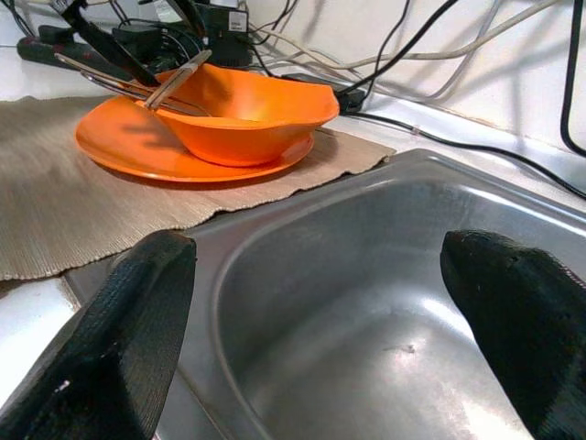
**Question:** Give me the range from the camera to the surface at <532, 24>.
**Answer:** approx. 41.2 cm

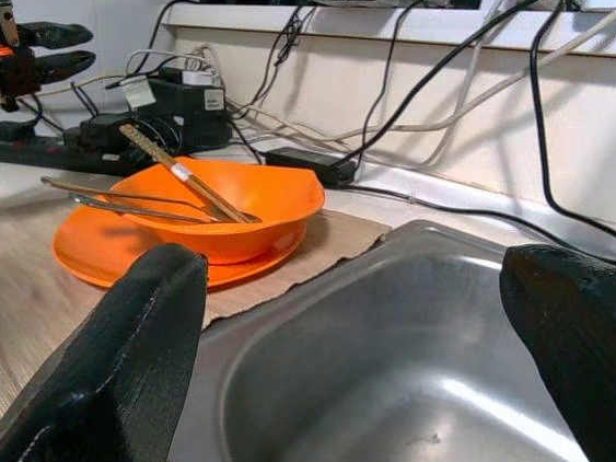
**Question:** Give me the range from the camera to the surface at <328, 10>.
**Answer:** approx. 60.8 cm

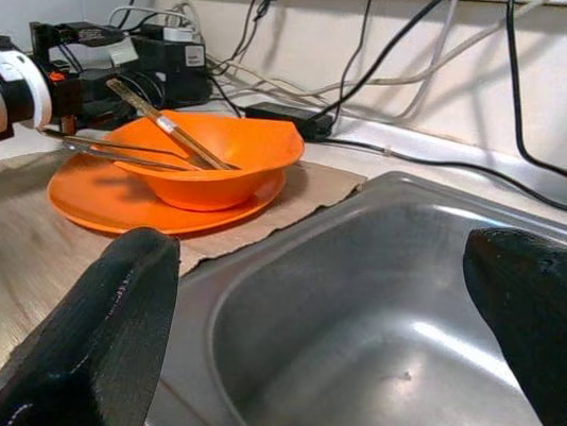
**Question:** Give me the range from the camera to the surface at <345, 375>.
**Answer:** approx. 45.8 cm

